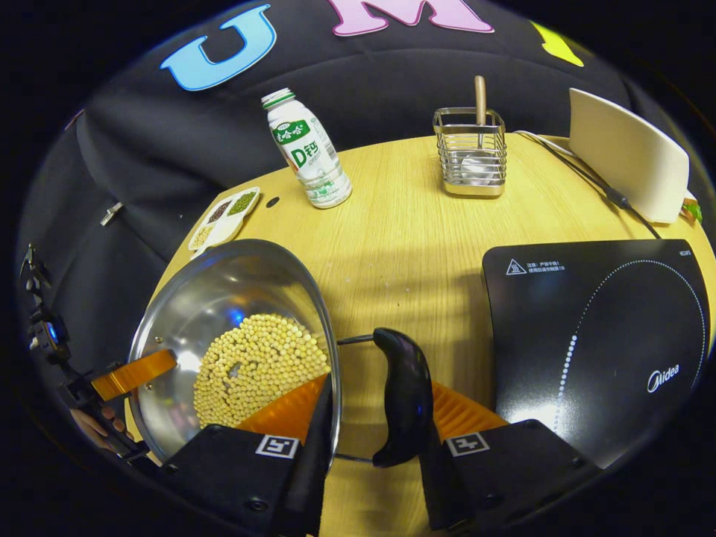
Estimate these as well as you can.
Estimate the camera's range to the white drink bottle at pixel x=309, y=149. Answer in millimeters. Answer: 253 millimeters from the camera.
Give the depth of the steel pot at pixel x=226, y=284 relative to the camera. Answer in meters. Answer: Depth: 0.208 meters.
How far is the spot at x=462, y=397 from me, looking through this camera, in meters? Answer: The spot at x=462, y=397 sits about 0.095 meters away.
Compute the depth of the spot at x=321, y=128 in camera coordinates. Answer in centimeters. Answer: Depth: 25.0 centimeters.
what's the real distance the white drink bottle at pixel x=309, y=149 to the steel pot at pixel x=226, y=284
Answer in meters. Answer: Around 0.198 meters, point to point.
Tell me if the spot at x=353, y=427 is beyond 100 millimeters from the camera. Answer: Yes
